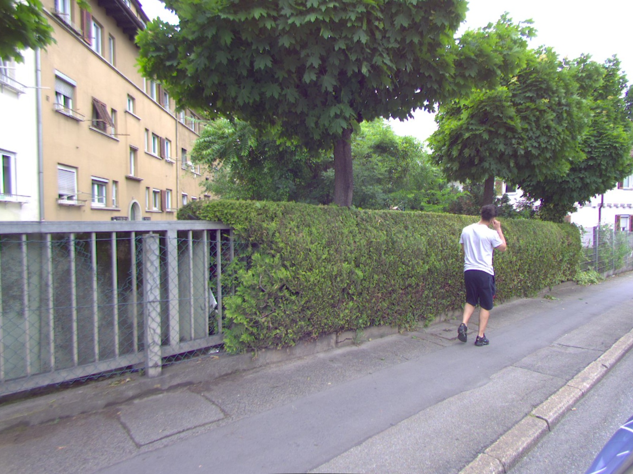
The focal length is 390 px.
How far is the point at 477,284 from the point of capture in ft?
16.3

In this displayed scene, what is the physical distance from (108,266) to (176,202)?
77.9 feet

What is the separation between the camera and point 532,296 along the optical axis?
326 inches

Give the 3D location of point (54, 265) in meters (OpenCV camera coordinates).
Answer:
(-1.83, 0.19, 2.75)

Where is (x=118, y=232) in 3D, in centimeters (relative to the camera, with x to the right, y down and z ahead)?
(-158, -3, 315)

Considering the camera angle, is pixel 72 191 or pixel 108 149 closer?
pixel 72 191

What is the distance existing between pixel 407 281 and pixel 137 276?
10.9 feet

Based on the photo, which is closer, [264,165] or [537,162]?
[537,162]

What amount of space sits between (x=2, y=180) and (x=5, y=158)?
68 centimetres

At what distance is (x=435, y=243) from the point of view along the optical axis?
5564 mm

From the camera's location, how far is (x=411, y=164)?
41.2 feet

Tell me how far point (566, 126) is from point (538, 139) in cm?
58

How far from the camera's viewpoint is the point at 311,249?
401 centimetres

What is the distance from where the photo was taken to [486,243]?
191 inches

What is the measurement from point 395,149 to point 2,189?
36.6 feet

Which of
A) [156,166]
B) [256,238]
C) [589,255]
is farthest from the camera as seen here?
[156,166]

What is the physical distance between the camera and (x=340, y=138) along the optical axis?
476 centimetres

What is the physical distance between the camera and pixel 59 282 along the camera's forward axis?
2.88 metres

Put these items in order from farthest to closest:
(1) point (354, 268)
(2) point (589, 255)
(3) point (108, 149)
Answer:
(3) point (108, 149), (2) point (589, 255), (1) point (354, 268)

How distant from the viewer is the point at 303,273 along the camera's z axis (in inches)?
155

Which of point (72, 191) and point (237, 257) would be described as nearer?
point (237, 257)

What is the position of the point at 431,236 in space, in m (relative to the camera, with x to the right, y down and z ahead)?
(1.61, 0.00, 5.49)

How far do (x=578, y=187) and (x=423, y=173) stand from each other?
445 centimetres
